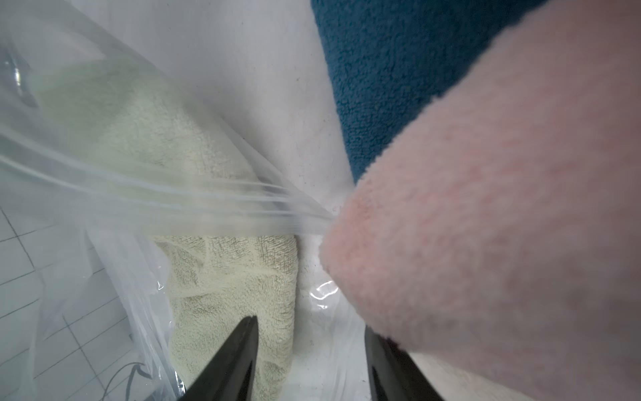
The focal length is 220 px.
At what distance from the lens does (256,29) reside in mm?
130

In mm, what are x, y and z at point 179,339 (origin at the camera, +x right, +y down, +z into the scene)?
(-147, 143, 247)

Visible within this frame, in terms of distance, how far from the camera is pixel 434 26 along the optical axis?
8.5cm

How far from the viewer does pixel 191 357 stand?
24.2cm

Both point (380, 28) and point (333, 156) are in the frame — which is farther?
point (333, 156)

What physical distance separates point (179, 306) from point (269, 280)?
146mm

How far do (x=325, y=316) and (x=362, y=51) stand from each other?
0.167 meters

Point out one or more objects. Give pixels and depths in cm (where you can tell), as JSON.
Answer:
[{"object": "pale cream folded towel", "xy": [221, 277], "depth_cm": 19.3}, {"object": "pink folded towel", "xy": [485, 208]}, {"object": "blue-and-beige towel", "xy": [382, 69], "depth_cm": 9.7}]

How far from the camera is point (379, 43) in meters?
0.095

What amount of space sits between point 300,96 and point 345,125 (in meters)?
0.036

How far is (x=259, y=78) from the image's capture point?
0.139m

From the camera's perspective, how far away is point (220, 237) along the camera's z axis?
17.5 centimetres

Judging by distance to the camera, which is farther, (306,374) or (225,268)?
(306,374)

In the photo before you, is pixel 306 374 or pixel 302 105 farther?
pixel 306 374

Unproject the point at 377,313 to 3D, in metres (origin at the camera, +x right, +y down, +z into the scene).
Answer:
(0.021, 0.035, 0.074)

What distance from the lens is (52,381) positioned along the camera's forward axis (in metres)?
0.524

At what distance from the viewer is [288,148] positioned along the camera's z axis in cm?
14.4
